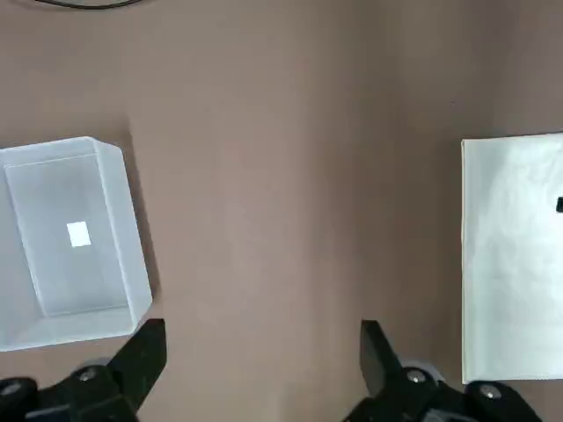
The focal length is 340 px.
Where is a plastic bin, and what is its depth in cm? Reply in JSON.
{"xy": [75, 279], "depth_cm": 64.6}
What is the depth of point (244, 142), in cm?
60.8
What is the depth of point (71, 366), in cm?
67.2
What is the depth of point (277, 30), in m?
0.581
